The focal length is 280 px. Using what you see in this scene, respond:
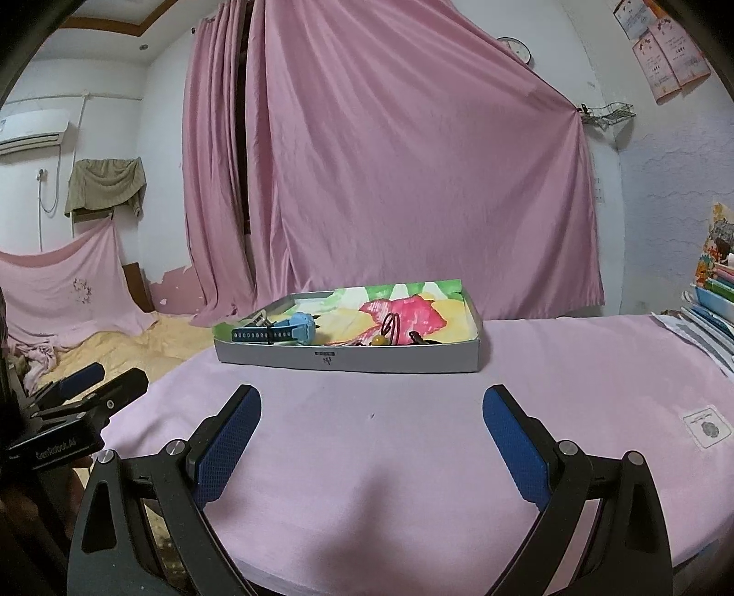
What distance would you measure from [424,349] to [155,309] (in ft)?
8.97

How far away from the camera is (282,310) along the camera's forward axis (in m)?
0.54

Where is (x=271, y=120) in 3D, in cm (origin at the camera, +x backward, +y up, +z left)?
(-106.5, 90.1, 46.7)

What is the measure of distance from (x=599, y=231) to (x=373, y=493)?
1380 mm

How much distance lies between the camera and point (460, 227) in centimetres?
104.8

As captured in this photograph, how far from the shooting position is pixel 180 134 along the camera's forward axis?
56.96 inches

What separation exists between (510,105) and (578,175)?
0.41 metres

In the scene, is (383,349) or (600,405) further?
(383,349)

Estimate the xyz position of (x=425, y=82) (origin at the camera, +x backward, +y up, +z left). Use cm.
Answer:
(-90.2, 97.1, -23.8)

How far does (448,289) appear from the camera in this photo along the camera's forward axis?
1.596ft

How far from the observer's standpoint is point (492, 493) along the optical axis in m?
0.13

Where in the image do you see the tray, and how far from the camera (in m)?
(349,360), 0.297 m

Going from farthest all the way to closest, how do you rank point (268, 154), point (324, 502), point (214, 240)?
point (214, 240), point (268, 154), point (324, 502)

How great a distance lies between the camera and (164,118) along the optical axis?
1.46 metres

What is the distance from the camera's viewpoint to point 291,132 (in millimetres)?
1066

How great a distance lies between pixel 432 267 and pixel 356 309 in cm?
67.9

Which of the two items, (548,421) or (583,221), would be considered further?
(583,221)

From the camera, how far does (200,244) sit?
160.7 cm
